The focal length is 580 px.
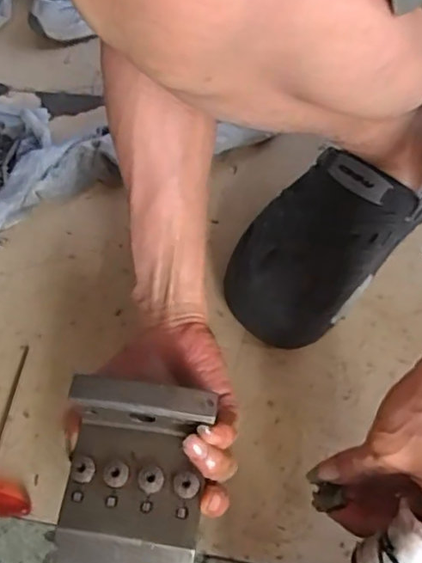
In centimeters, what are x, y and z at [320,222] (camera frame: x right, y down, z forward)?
(9.2, -5.0, 50.8)

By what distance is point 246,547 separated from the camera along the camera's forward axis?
16.68 inches

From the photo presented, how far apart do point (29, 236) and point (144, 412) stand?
31.5 centimetres

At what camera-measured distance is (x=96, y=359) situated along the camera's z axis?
50.8 cm

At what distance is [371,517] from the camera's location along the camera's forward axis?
1.230 feet

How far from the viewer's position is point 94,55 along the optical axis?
0.772 m

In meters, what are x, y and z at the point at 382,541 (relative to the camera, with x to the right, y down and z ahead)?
(0.098, 0.150, 0.343)

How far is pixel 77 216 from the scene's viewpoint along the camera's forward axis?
1.995ft

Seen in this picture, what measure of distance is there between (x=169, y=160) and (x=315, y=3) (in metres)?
0.230

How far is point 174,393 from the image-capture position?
0.352 meters

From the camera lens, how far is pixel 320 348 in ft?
1.685

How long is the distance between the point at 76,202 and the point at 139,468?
342 millimetres

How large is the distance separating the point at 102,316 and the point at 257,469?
19.6 centimetres

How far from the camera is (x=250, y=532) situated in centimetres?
43.1

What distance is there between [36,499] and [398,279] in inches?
14.66

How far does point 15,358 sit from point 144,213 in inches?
7.50

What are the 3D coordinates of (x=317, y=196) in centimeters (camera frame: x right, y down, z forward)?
(9.2, -7.4, 51.9)

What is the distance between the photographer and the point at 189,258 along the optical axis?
439 mm
